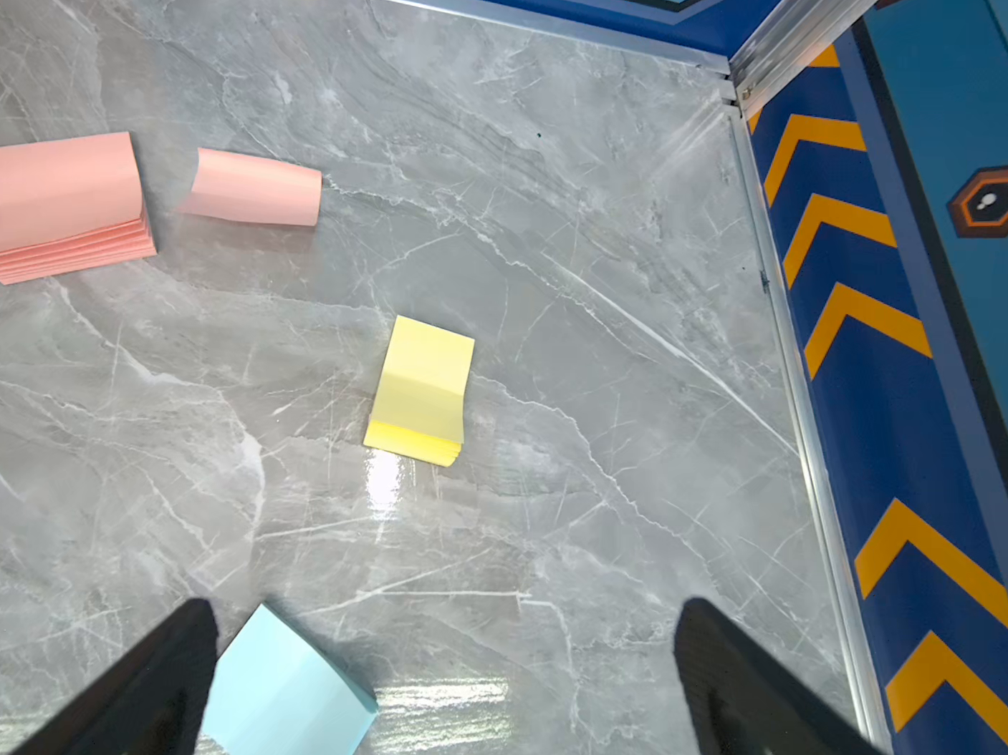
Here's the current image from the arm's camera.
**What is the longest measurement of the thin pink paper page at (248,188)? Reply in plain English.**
The span of the thin pink paper page at (248,188) along its longest direction is 7.6 cm.

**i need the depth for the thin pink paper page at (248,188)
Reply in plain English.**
The thin pink paper page at (248,188) sits 30.1 cm from the camera.

